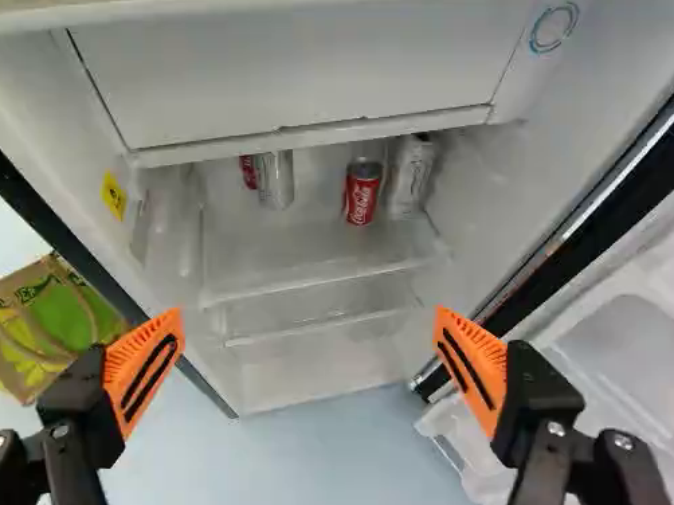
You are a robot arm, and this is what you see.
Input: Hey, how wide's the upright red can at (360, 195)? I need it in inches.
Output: 2.1 inches
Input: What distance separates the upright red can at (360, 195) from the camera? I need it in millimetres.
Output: 496 millimetres
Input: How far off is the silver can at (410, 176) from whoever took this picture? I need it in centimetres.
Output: 47.5 centimetres
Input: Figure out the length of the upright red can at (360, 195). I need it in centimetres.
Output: 10.7 centimetres
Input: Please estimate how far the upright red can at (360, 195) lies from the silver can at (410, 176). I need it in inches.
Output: 3.0 inches
